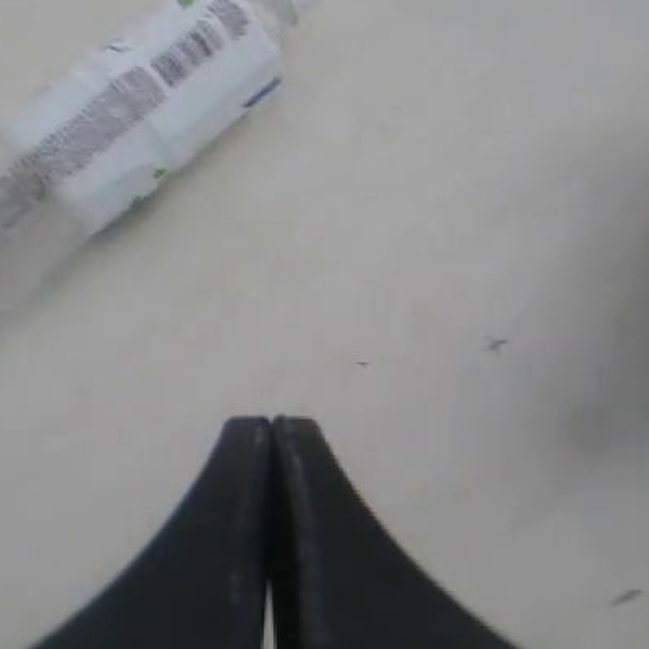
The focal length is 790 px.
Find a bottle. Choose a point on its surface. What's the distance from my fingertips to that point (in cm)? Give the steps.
Where the fingertips would meet: pixel (281, 476), depth ≈ 12.0 cm
Bottle: pixel (149, 97), depth ≈ 33.5 cm
Ahead = object depth − fingertip depth = 33.5 − 12.0 = 21.5 cm
Right of the fingertips ≈ -5.2 cm
Down from the fingertips ≈ -10.1 cm
Total distance = √(ahead² + right² + down²) = √(21.5² + (-5.2)² + (-10.1)²) = 24.3 cm
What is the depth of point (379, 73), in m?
0.391
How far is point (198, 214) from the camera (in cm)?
38.2
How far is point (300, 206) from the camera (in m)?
0.377
